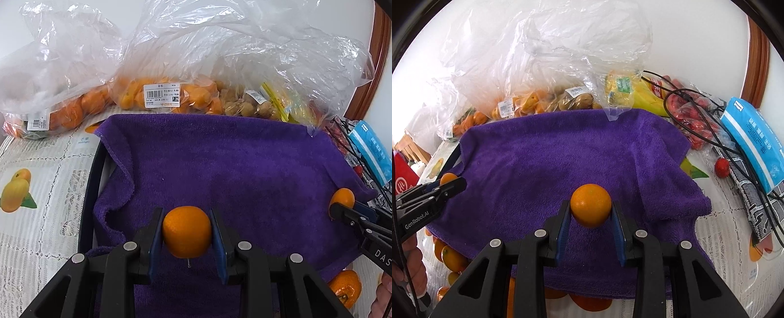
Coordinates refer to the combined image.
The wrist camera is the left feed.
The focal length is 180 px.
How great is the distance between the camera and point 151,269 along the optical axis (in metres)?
0.061

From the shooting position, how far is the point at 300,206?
0.568ft

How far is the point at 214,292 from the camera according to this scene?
0.339 ft

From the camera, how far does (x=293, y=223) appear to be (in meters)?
0.156

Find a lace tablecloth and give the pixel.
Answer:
(33,227)

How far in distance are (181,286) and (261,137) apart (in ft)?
0.682

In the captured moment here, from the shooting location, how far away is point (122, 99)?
0.244 meters

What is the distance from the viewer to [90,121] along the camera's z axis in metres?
0.225

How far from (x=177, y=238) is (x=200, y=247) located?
1.4 centimetres

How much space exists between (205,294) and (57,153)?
0.228 meters

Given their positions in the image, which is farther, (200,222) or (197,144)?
(197,144)

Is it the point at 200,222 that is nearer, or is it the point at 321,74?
the point at 200,222

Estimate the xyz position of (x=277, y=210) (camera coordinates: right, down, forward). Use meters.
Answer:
(0.087, 0.053, 0.165)

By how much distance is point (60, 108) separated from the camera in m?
0.163

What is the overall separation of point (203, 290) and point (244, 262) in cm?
6.7

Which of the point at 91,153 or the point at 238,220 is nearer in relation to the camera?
the point at 238,220

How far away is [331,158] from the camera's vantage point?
0.218 m

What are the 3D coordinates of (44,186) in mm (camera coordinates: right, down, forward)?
(-170, 29, 139)

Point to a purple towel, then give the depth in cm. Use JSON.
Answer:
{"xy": [218, 164], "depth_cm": 19.7}
